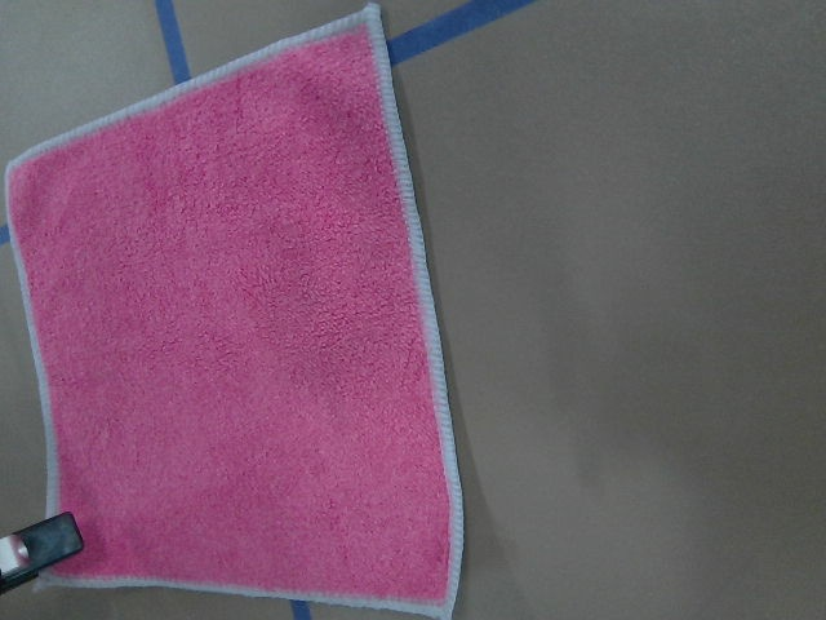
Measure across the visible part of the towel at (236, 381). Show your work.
Physical span: about 24.7 cm
Edge pixels: (205, 76), (259, 595)
Span in the image = sqrt((259 - 205)^2 + (595 - 76)^2) = 522 px
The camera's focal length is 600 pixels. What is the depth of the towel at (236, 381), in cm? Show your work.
Depth = focal length * physical span / span in the image = 600 * 24.7 / 522 = 28.4 cm
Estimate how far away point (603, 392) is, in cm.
21.5
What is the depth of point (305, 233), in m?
0.259
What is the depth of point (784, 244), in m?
0.188
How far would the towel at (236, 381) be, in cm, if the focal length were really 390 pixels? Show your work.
Depth = focal length * physical span / span in the image = 390 * 24.7 / 522 = 18.5 cm
